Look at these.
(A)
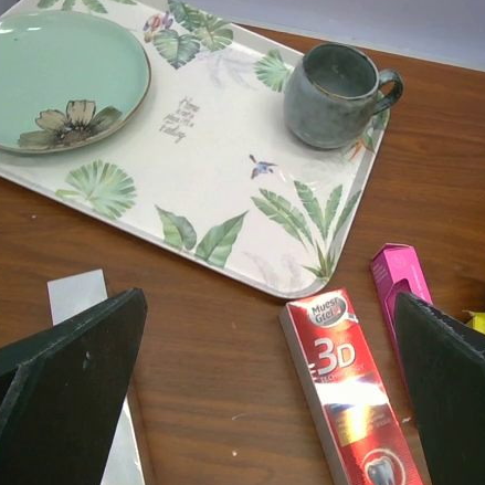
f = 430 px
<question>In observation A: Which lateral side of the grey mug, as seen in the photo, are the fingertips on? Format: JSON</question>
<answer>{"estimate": "left"}</answer>
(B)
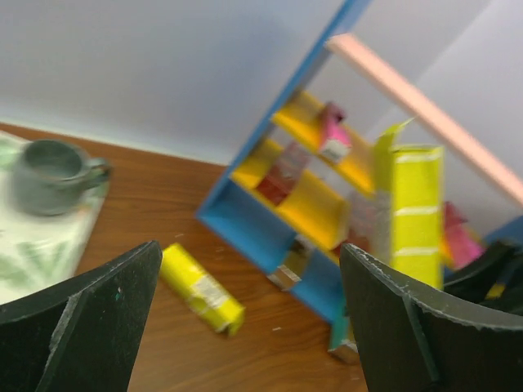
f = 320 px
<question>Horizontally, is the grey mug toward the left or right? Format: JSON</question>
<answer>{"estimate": "left"}</answer>
